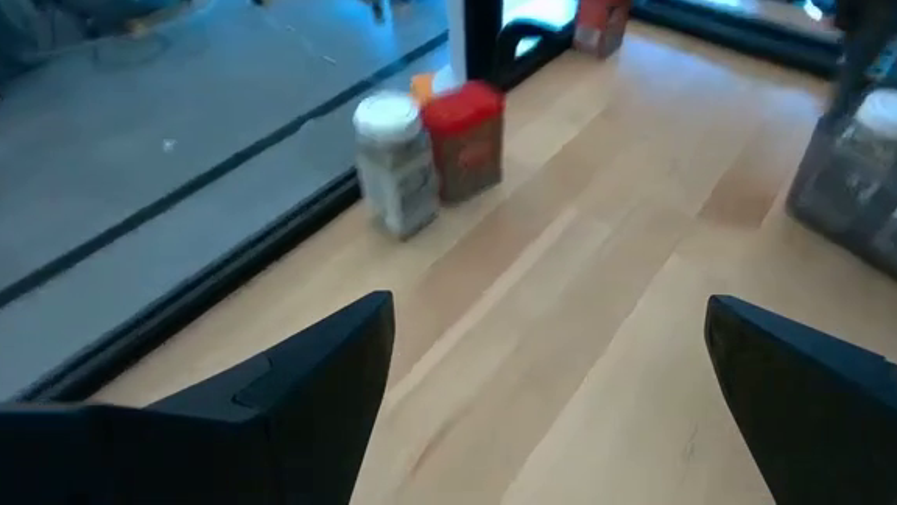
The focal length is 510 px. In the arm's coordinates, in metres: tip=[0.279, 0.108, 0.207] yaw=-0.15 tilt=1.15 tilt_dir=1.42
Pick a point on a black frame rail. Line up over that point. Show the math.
Black frame rail: at (193, 279)
Spot straight below the gripper: below the image
Gap right in the image ≈ -0.222 m
Gap up in the image ≈ 0.166 m
Image right, in the arm's axes = (cos(yaw), sin(yaw)) = (cos(-0.15), sin(-0.15)) = (0.989, -0.149)
Image up, in the arm's axes = (-sin(yaw), cos(yaw)) = (0.149, 0.989)
Move = gap right × image right + gap up × image up = -0.222 × (0.989, -0.149) + 0.166 × (0.149, 0.989) = (-0.195, 0.197) m
Goal = tip + move = (0.279, 0.108) + (-0.195, 0.197) = (0.084, 0.305) m
Length of the move = √((-0.195)² + 0.197²) = 0.277 m
Lined up before moving (within 0.02 m)? 0.277 ≥ 0.02, so no
